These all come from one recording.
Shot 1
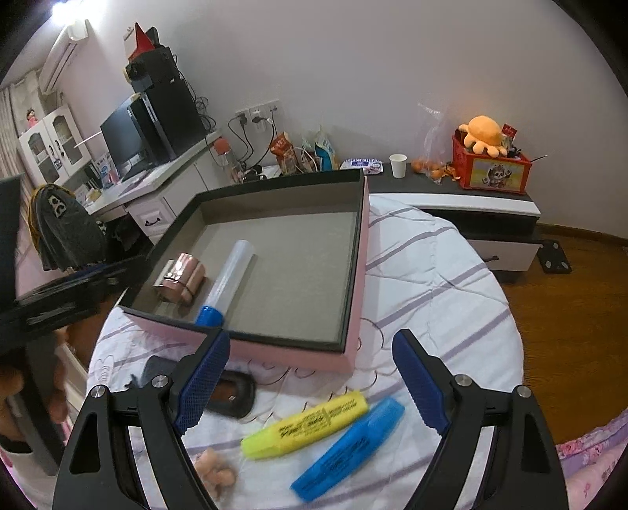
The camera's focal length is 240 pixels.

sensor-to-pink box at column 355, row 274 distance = 19.1 cm
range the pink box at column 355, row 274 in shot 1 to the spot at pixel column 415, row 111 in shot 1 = 99.0 cm
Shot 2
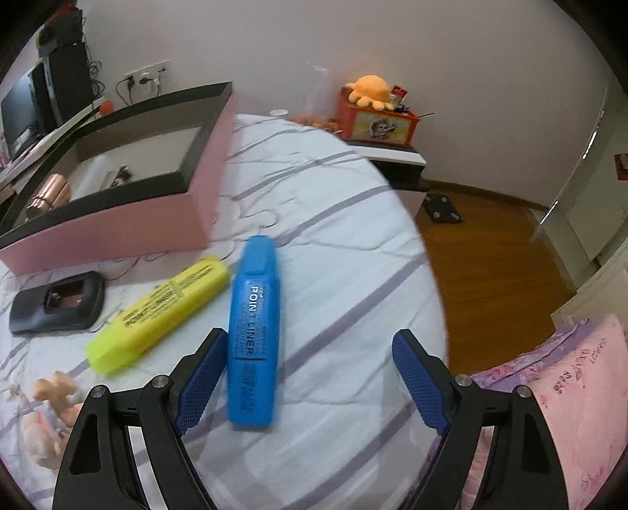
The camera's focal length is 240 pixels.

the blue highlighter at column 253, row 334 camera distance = 10.7 cm
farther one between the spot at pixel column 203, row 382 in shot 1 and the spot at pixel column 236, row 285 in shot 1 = the spot at pixel column 236, row 285 in shot 1
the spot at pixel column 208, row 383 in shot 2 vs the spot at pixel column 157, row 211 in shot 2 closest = the spot at pixel column 208, row 383 in shot 2
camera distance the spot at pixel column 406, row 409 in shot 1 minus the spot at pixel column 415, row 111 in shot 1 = -64.2 cm
